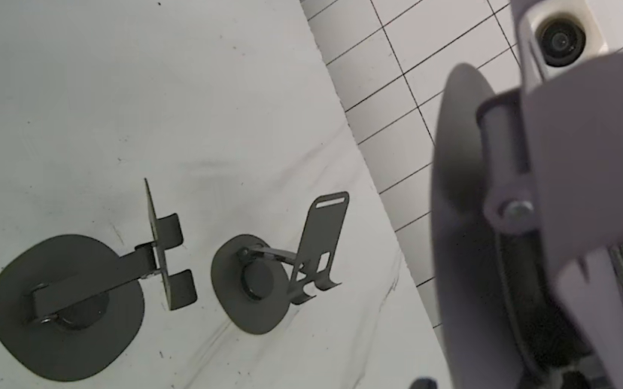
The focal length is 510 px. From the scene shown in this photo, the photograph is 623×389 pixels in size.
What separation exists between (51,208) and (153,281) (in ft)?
0.268

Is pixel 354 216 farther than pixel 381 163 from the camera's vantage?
No

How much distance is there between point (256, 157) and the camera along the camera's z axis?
0.589m

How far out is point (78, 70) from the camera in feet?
1.548

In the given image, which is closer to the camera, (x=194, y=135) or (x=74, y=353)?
(x=74, y=353)

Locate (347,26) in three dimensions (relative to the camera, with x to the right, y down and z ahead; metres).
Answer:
(0.058, -0.247, 0.798)

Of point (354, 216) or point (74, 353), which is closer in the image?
point (74, 353)

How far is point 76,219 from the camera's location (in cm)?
42.2

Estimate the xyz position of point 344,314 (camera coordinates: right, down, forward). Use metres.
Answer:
(0.044, 0.119, 0.592)

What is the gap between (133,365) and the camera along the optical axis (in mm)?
411

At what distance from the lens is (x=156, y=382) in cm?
41.5

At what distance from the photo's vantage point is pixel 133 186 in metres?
0.465

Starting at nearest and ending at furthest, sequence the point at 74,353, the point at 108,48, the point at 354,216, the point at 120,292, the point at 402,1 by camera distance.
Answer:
1. the point at 74,353
2. the point at 120,292
3. the point at 108,48
4. the point at 354,216
5. the point at 402,1

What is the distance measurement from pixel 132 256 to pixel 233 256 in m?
0.147

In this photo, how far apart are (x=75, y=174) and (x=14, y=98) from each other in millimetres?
60

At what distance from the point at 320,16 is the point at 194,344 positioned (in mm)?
537

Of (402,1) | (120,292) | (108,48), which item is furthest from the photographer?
(402,1)

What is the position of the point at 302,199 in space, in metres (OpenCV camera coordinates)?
(-0.003, 0.003, 0.622)

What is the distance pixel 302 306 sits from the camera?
55.0cm

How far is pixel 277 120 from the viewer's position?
64.6 centimetres

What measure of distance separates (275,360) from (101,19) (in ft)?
1.041

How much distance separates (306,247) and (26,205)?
184 mm

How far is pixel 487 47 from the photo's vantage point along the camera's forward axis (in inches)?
26.36
